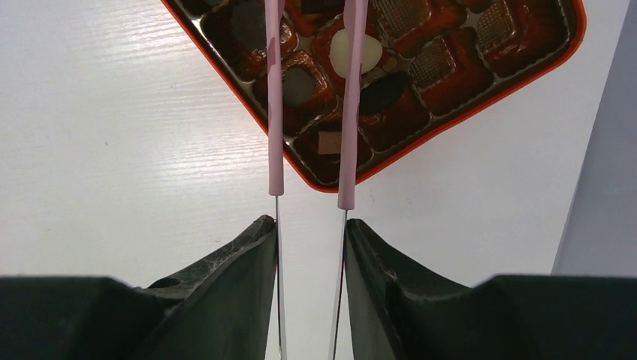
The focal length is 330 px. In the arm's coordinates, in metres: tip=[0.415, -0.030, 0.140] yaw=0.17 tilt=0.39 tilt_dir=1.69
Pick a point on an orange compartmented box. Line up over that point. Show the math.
Orange compartmented box: pixel (469, 48)
Going straight down, the gripper lands at: (309, 154)
Gap right in the image ≈ 0.103 m
Gap up in the image ≈ 0.064 m
Image right, in the arm's axes = (cos(yaw), sin(yaw)) = (cos(0.17), sin(0.17)) = (0.986, 0.169)
Image up, in the arm's axes = (-sin(yaw), cos(yaw)) = (-0.169, 0.986)
Move = gap right × image right + gap up × image up = 0.103 × (0.986, 0.169) + 0.064 × (-0.169, 0.986) = (0.091, 0.081) m
Goal = tip + move = (0.415, -0.030) + (0.091, 0.081) = (0.506, 0.051) m
Distance to move = √(0.091² + 0.081²) = 0.122 m
Already lined up (within 0.02 m)? 0.122 ≥ 0.02, so no
